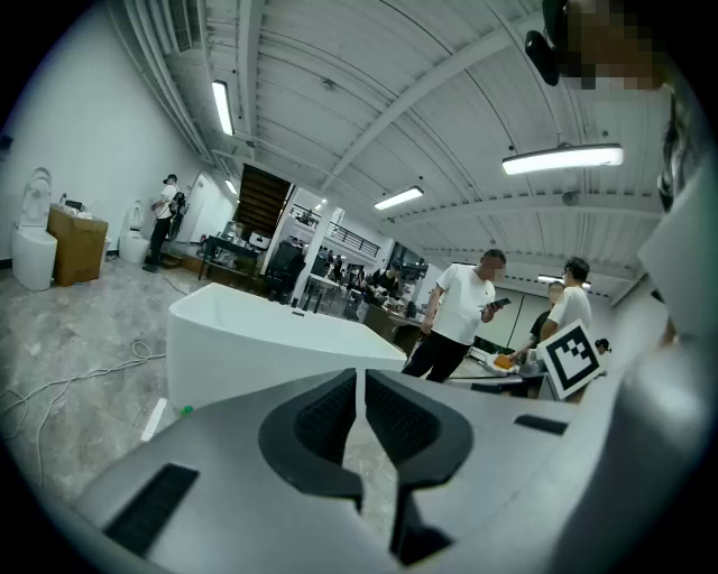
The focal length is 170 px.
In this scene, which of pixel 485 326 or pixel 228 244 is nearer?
pixel 228 244

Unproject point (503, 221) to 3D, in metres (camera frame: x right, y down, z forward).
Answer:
(2.593, -1.116, 2.373)

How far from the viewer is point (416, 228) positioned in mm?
4178

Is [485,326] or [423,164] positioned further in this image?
[485,326]

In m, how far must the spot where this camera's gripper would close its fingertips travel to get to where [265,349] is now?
0.784

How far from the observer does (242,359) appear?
0.663 metres

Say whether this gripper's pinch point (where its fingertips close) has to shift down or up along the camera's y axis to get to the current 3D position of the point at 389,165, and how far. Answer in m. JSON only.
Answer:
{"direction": "up", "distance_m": 1.991}

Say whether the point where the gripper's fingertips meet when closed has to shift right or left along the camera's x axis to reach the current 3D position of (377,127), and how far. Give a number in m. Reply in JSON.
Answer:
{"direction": "right", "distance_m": 0.232}

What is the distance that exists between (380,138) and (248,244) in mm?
3855

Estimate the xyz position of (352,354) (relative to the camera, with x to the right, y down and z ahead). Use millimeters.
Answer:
(-27, 412, 938)

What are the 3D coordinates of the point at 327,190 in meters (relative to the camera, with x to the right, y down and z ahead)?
(-0.756, -2.333, 3.860)

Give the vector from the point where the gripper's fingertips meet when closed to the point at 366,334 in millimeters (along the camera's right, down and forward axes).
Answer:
(75, 434, 1473)

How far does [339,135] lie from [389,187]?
137.9 cm

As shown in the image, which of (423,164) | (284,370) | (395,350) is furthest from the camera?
(423,164)

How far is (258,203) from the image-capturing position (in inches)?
166.15

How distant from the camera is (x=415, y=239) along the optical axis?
4.841 m

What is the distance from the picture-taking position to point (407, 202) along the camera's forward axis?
3.308 m

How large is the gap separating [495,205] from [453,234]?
169.2 centimetres

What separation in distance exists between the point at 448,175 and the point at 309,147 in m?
2.424

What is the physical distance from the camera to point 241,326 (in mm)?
1160

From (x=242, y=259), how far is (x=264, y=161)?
2.340 m

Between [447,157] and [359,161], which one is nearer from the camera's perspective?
[447,157]

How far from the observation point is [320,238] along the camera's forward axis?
12.954 ft

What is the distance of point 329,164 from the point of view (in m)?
2.899

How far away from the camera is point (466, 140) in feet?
4.599

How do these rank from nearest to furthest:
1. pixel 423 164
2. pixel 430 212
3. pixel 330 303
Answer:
pixel 423 164 < pixel 430 212 < pixel 330 303

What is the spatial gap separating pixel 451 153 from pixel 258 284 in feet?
13.532
